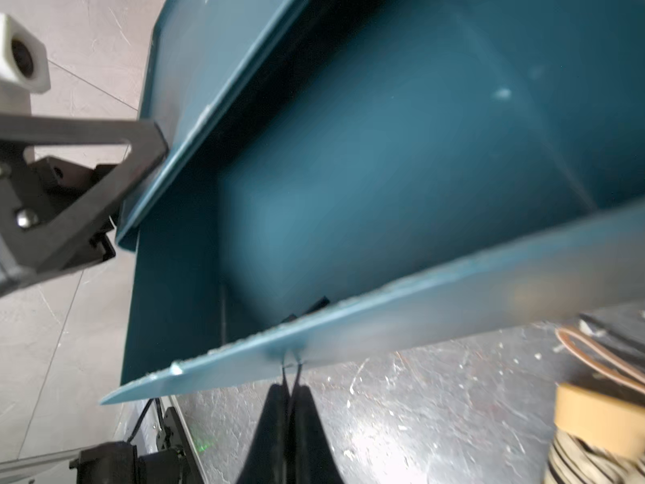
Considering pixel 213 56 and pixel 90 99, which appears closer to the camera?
pixel 213 56

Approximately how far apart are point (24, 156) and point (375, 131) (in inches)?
6.14

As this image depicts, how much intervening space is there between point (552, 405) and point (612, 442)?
38 millimetres

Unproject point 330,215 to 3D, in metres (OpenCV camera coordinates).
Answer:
(0.003, -0.012, 0.139)

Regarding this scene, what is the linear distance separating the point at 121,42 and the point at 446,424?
708mm

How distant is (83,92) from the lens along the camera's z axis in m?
0.442

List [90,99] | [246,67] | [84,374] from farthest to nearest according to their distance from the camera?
[84,374]
[90,99]
[246,67]

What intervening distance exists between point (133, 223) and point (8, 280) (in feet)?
0.165

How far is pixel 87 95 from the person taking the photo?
446 mm

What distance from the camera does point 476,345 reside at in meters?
0.223

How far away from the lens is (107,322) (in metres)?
0.553

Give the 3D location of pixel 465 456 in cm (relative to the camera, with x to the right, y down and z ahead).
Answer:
(10.3, 14.7, 21.0)

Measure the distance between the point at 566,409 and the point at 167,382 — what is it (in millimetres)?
214

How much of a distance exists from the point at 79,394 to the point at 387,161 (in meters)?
0.796

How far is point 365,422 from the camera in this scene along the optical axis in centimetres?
25.8

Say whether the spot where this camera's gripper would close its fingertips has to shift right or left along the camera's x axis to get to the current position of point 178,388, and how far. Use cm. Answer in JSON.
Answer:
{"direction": "left", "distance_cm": 4.9}

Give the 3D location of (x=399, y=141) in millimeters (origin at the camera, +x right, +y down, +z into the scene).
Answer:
(32, -40, 120)

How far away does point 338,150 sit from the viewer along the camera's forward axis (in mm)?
140

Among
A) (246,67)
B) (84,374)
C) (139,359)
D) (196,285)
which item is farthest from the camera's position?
(84,374)

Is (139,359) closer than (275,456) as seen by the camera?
No

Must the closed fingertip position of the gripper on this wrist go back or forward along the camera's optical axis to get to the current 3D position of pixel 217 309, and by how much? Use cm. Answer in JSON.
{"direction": "forward", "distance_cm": 6.8}

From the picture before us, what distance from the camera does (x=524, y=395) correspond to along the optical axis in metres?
0.199

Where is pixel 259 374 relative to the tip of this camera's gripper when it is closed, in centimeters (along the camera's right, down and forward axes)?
(-1.5, -0.3, 0.8)

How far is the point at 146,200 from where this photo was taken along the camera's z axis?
0.122 m

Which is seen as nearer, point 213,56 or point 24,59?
point 213,56

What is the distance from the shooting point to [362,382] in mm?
270

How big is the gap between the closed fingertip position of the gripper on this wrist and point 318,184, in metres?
0.095
